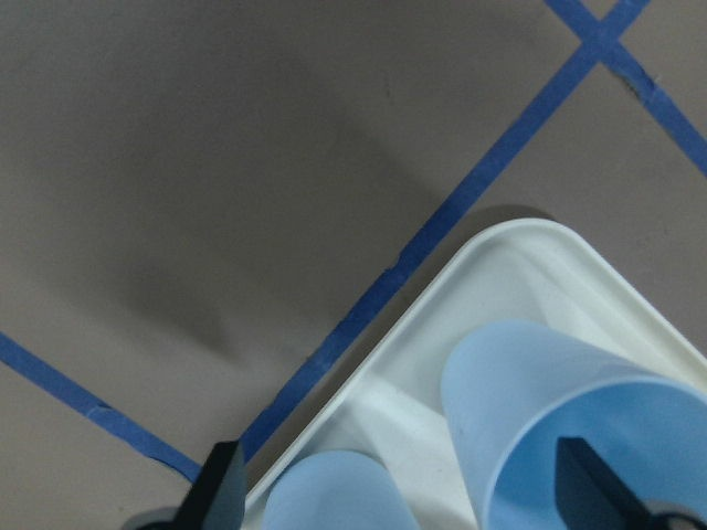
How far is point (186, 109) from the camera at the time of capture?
187mm

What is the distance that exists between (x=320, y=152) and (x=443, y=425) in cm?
12.6

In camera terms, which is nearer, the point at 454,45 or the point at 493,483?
the point at 493,483

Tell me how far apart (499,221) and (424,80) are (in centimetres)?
6.3

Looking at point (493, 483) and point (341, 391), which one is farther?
point (341, 391)

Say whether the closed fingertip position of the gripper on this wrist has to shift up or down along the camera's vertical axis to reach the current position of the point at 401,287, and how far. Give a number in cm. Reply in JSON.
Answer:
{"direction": "up", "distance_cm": 4.9}

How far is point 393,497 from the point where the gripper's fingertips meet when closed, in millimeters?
42

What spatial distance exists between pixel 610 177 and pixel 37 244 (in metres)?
0.226

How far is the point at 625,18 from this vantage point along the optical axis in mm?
199

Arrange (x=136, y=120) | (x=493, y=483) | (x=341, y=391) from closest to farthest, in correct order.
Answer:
1. (x=493, y=483)
2. (x=136, y=120)
3. (x=341, y=391)

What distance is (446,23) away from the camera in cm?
19.2

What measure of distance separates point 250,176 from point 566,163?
0.126 metres

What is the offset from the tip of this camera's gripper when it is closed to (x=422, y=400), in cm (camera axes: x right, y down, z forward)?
(1.6, -0.1, 5.8)

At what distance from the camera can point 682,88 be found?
0.207 m

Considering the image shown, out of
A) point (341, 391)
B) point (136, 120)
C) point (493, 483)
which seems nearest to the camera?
point (493, 483)

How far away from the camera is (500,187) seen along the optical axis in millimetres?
207

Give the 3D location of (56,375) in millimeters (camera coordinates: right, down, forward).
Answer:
(-117, 43, 200)

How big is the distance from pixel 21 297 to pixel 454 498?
0.197 m

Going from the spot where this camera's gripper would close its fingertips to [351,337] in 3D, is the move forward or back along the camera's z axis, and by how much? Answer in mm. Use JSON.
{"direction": "forward", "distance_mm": 52}

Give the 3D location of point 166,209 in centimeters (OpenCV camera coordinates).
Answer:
(-7.2, -2.2, 19.3)

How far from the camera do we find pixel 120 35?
0.590 ft

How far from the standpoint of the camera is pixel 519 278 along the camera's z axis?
0.212 m

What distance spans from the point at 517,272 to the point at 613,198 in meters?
0.051

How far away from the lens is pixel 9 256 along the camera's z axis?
19.0 cm

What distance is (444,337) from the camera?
21.4 centimetres

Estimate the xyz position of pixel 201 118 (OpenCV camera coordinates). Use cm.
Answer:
(-5.7, -5.5, 18.8)

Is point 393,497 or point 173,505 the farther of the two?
point 173,505
